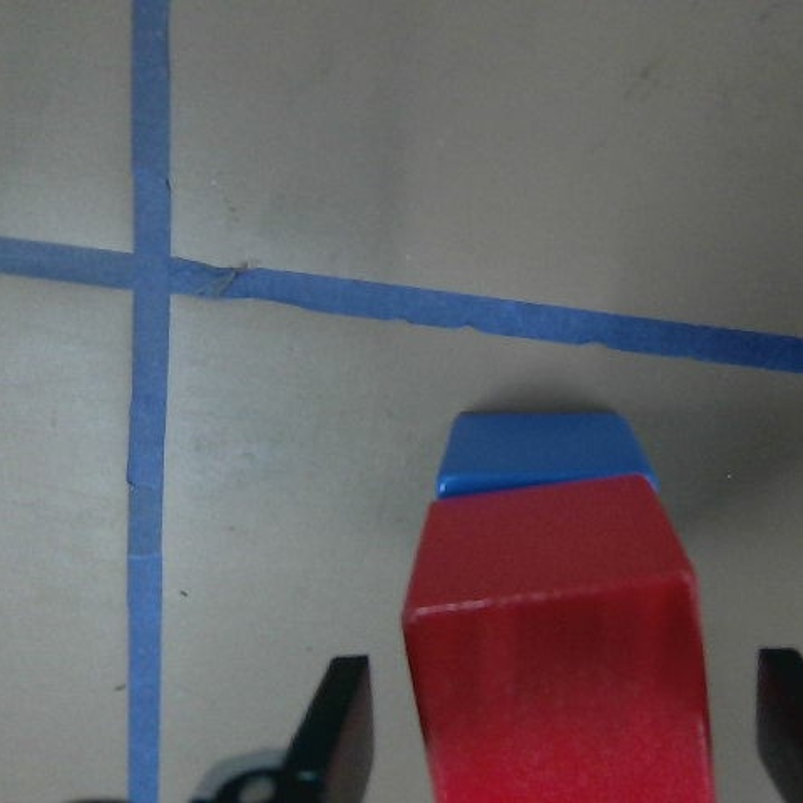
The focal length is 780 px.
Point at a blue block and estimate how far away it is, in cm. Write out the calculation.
Position in the image: (544, 452)
Opposite edges: (444, 455), (641, 449)
Size in the image = √((641 − 444)² + (455 − 449)²) = 197 px
Physical size ≈ 4.8 cm
Depth = focal length × physical size / size in the image = 780 × 4.8 / 197 = 19.0 cm
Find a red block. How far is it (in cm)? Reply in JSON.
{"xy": [551, 643], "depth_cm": 13.1}
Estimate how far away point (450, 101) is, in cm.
19.9
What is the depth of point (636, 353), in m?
0.215
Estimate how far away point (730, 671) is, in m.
0.240
